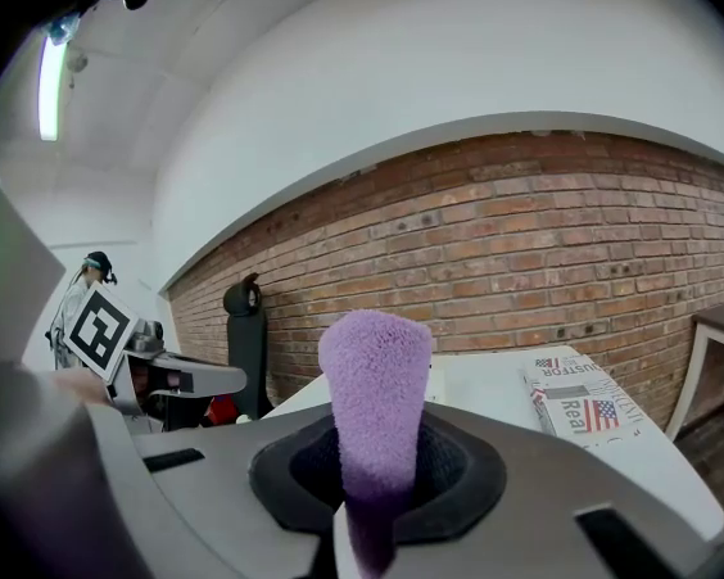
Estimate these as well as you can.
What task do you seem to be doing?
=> Handling a fuzzy cloth with the gripper
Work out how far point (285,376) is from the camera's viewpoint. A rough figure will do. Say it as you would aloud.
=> Ninety-seven centimetres
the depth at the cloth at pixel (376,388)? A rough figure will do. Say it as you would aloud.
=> Six centimetres
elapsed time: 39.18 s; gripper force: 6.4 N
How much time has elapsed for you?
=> 39.18 s
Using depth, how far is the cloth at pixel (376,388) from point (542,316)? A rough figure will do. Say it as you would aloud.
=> Sixty-seven centimetres
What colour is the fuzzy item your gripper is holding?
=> Purple
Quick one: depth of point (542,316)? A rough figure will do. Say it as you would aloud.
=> Forty-four centimetres
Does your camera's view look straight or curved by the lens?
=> It looks strongly curved, as if through a wide fisheye lens.
